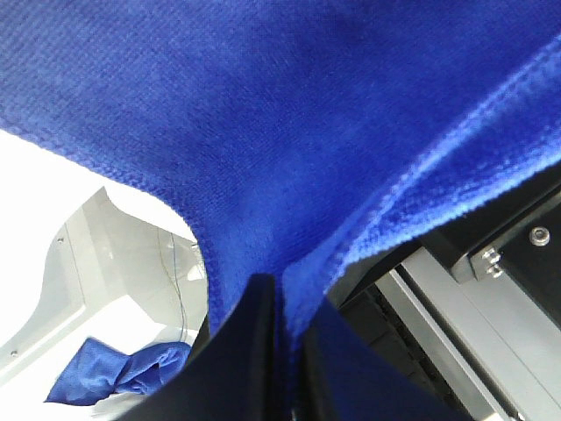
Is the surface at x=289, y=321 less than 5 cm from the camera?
Nope
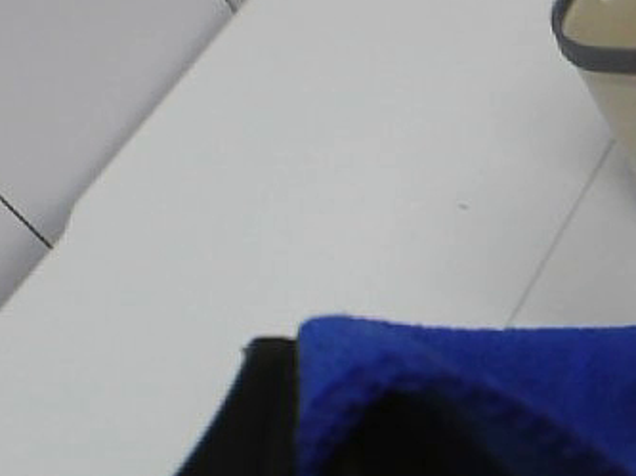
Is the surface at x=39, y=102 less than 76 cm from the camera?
Nope
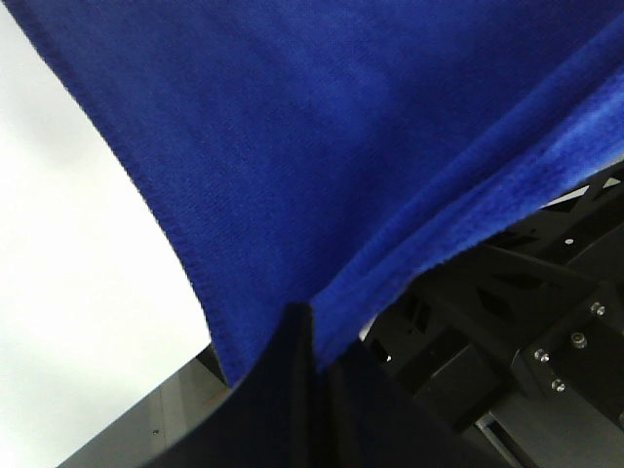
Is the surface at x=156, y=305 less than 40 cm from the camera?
Yep
